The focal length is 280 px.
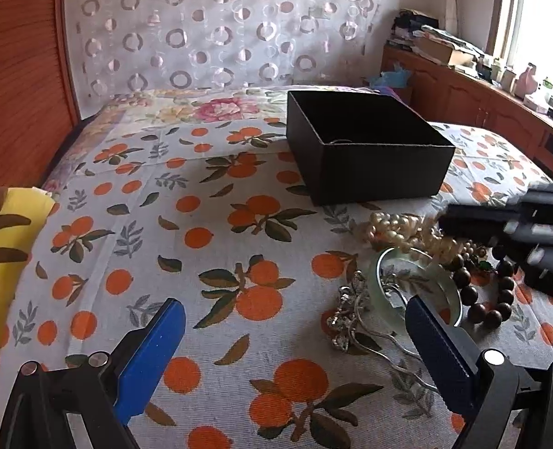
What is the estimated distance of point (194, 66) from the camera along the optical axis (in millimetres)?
1768

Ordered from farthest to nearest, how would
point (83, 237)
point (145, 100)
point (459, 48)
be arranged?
point (459, 48)
point (145, 100)
point (83, 237)

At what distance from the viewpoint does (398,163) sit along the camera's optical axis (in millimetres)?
209

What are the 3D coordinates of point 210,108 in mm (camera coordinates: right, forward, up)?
(-285, 1103, 488)

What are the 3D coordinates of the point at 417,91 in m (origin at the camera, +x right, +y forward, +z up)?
(0.984, 1.665, 0.949)

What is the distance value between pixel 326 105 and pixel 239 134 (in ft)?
0.350

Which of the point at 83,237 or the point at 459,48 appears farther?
the point at 459,48

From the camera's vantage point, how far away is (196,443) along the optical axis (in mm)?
103

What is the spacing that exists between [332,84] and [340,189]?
7.063 feet

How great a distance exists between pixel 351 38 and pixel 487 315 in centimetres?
225.5

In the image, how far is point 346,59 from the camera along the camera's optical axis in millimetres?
1892

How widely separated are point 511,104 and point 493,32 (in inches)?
31.99

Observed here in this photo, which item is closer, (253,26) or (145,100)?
(145,100)

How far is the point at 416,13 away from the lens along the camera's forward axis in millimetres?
1502

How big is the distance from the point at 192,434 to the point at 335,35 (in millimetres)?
2297

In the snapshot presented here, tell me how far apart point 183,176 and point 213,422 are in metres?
0.213

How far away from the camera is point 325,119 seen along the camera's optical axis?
0.298 meters

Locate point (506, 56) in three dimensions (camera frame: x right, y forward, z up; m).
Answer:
(1.601, 1.226, 1.197)

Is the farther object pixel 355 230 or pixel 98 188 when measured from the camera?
pixel 98 188

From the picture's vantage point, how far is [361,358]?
0.138 meters

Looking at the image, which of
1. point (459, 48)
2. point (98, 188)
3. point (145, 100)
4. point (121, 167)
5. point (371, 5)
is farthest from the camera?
point (371, 5)

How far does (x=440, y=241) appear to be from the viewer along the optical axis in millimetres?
181

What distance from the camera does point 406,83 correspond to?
5.511 ft
